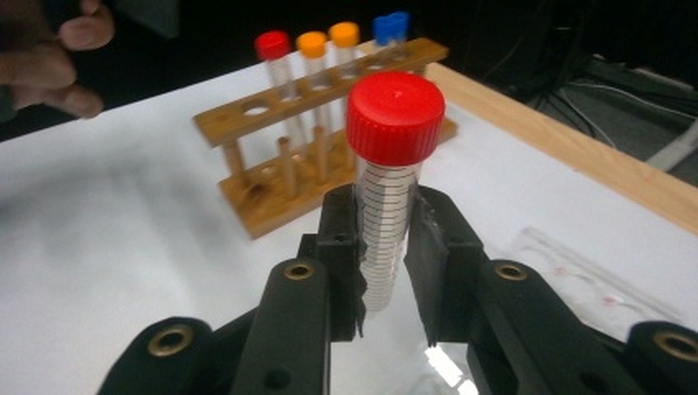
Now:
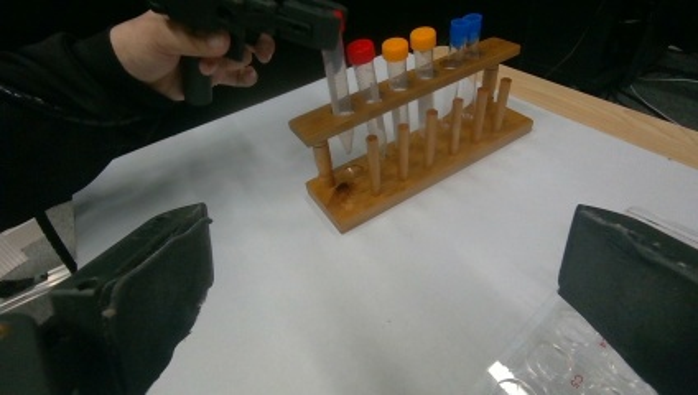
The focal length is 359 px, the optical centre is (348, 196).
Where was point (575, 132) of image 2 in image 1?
[496, 139]
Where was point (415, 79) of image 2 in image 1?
[337, 77]
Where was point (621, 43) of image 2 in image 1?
[554, 48]
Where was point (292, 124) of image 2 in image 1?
[195, 120]
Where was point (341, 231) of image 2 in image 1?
[252, 237]
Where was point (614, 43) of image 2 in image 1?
[549, 48]
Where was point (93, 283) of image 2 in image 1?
on the gripper
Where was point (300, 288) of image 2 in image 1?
[200, 301]
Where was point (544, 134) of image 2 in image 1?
[467, 139]
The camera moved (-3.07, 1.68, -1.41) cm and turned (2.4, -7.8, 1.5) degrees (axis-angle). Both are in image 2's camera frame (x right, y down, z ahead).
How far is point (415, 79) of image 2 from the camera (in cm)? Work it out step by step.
Match in image 1: (337, 77)
Lens distortion: small
Without the rotation = (337, 77) rotated by (-2.4, 7.8, -1.5) degrees = (383, 93)
Parallax in x = 383 - 415 = -32 px
Pixels from centre = 383 - 348 = 35 px
Depth = (focal length * move right - pixels from centre * move ahead) / parallax = (359 * (-3.07) - 35 * (-1.41)) / (-32) = (-1102.13 - (-49.35)) / (-32) = -1052.78 / (-32) = 32.9 cm
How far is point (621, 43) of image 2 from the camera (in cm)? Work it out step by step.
Match in image 1: (554, 48)
Lens distortion: small
Without the rotation = (554, 48) rotated by (-2.4, 7.8, -1.5) degrees = (616, 46)
Parallax in x = 616 - 621 = -5 px, too small to triangulate
Depth ≈ 137.5 cm
